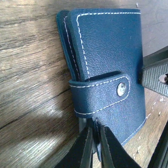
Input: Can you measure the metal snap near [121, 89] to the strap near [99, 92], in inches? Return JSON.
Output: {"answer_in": 0.8}
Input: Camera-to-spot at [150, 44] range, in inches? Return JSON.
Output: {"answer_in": 7.5}
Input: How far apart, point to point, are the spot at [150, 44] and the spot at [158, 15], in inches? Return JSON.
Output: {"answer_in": 2.5}
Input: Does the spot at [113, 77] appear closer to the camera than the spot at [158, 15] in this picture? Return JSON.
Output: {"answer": true}
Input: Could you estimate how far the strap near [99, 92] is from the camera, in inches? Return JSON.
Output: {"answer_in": 3.3}
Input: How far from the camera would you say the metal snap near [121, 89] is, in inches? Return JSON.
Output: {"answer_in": 3.7}
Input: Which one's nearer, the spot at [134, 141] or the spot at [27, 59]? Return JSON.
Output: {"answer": "spot at [27, 59]"}
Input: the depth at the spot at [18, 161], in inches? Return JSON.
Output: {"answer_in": 2.8}
